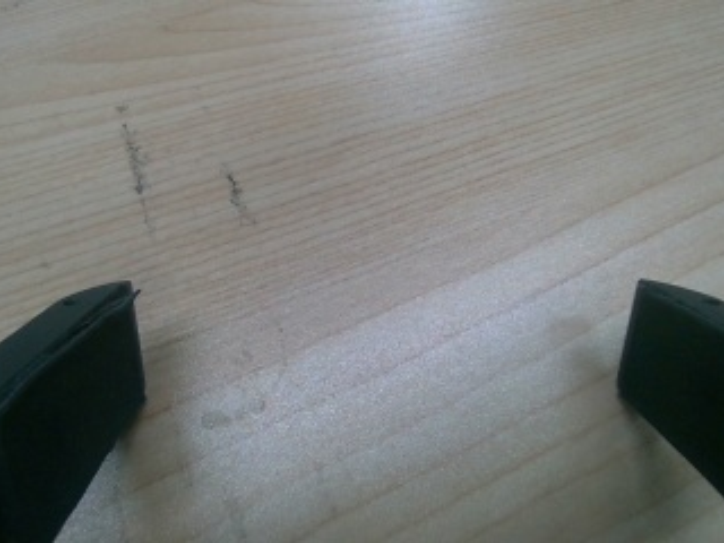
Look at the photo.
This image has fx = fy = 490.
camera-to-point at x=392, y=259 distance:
11.0 cm.
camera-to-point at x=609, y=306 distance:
10.8 cm.
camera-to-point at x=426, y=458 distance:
9.2 cm.
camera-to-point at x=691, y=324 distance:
7.4 cm.
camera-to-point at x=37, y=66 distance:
13.0 cm.
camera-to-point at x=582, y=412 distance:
9.8 cm.
